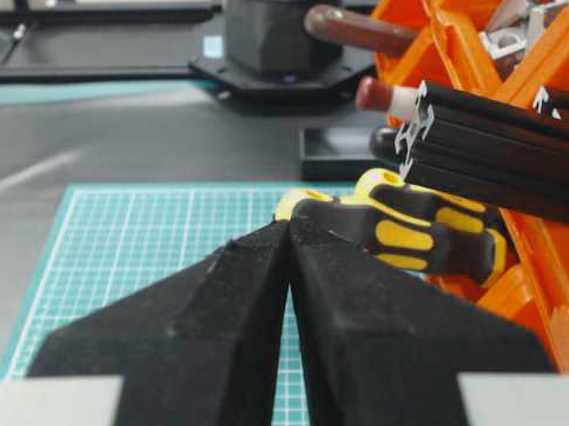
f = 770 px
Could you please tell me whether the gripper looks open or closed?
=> It looks closed.
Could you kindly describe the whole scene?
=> A dark gripper extends from the bottom of the view over a teal mat with a white grid, which lies on a dark grey surface. On the right, yellow-and-black handles and black slotted metal bars sit by an orange container that holds more items. Dark equipment with a round base stands in the background.
From the bars at (516, 151), how far is the spot at pixel (355, 214)? Round it. Tell me briefly.
=> Straight line: 12 cm.
For my depth test, please say which of the spot at pixel (355, 214) and the bars at (516, 151) is the farther object. Tell me briefly.
=> the spot at pixel (355, 214)
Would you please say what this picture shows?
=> A dark gripper reaches over a teal grid mat beside an orange container, with yellow-and-black handles and black slotted bars nearby.
